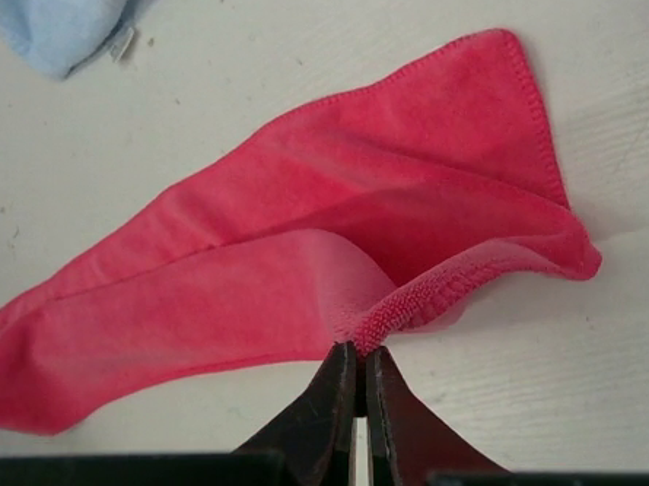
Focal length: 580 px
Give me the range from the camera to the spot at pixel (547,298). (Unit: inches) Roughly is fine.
10 inches
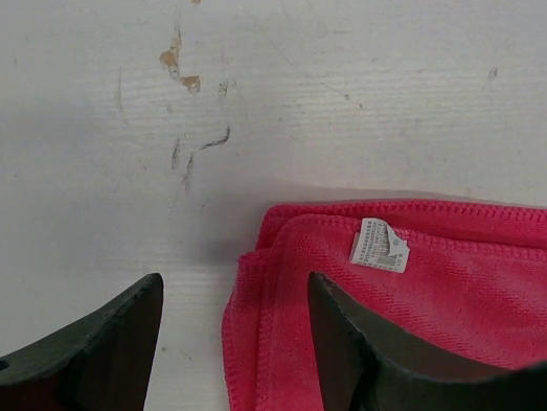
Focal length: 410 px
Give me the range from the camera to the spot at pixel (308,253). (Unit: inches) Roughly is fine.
7 inches
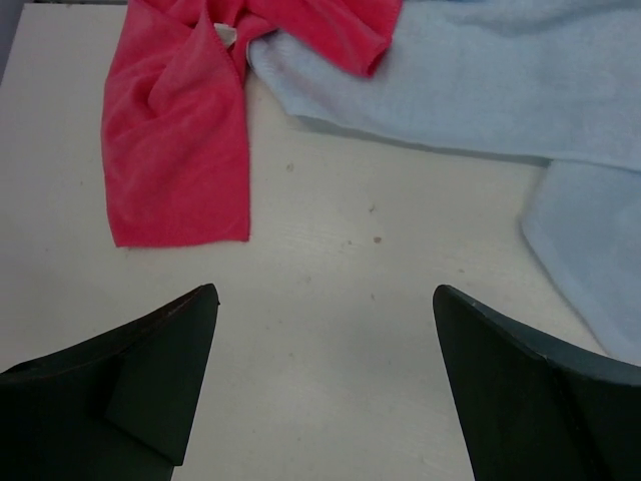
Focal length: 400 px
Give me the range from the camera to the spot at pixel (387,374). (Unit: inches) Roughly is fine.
12 inches
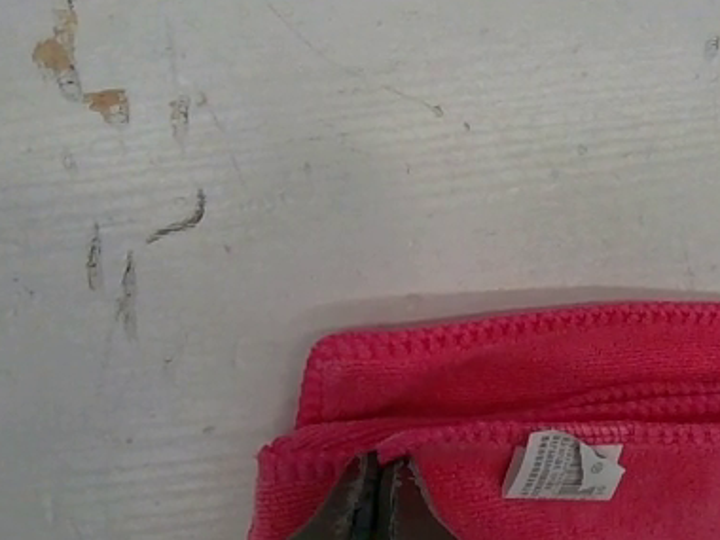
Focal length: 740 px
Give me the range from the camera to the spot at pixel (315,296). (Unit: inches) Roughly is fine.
7 inches
